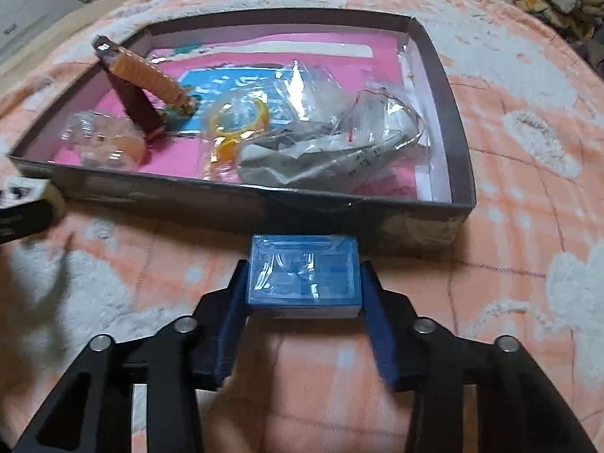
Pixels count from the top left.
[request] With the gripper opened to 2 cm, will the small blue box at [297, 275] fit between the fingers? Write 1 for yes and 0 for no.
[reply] 0
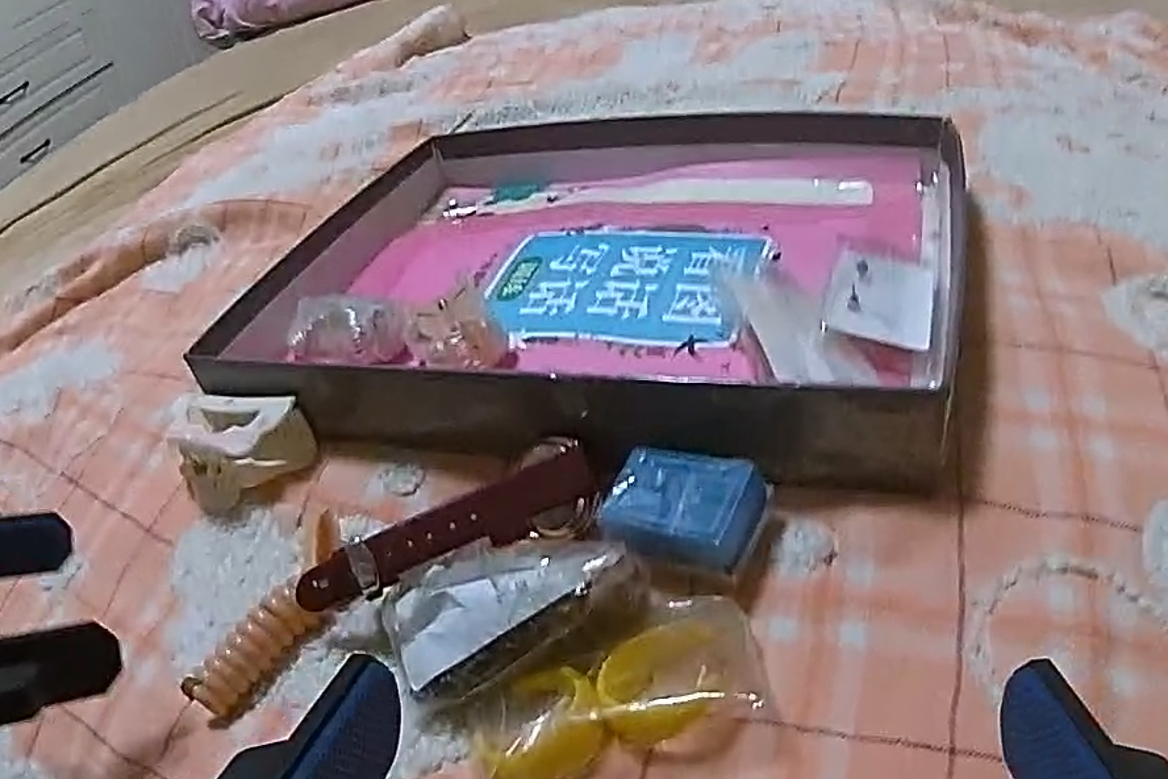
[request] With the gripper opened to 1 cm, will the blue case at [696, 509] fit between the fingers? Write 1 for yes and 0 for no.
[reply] 0
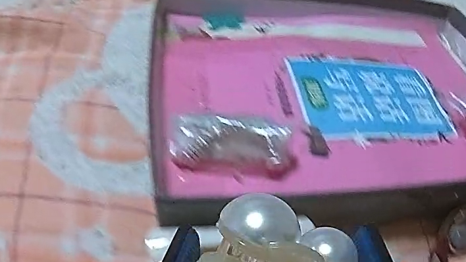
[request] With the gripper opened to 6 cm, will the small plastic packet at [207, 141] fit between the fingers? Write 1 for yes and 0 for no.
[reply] 1
